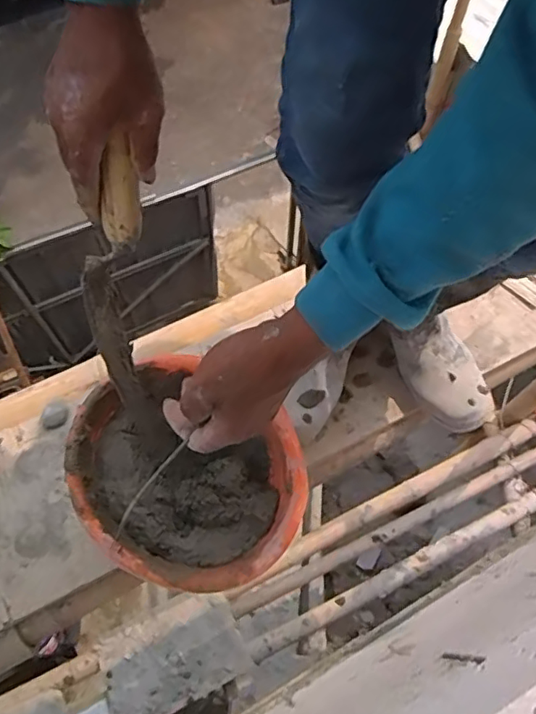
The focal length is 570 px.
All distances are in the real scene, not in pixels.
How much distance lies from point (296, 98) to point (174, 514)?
16.91 inches

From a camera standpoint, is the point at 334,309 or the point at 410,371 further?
the point at 410,371

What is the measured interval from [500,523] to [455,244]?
7.483 feet

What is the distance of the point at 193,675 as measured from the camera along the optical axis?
81.00 inches

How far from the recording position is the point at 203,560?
592mm

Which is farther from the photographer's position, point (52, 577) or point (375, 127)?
point (52, 577)

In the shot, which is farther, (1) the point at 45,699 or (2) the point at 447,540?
(2) the point at 447,540

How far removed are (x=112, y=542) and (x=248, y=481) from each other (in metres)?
0.171

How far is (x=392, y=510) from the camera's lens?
2349 millimetres

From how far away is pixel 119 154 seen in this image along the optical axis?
1.436 feet

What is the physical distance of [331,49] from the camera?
13.92 inches

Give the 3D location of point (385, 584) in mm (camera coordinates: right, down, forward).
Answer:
(463, 896, 2228)

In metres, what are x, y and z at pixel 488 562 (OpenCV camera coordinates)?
(0.602, 0.560, 1.545)

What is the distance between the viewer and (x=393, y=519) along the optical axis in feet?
7.611

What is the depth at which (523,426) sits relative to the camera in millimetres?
2472

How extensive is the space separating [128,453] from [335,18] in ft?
1.519

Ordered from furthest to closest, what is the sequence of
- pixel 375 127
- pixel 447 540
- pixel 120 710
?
pixel 447 540, pixel 120 710, pixel 375 127

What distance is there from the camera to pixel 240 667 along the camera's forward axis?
210.7 centimetres

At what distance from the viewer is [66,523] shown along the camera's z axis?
0.704m

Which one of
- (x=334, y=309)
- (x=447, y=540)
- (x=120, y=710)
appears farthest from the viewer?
(x=447, y=540)

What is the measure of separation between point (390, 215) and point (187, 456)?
0.413m

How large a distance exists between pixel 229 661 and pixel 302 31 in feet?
7.263

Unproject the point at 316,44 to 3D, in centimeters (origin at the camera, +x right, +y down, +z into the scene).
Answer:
(3.0, -19.6, 35.6)
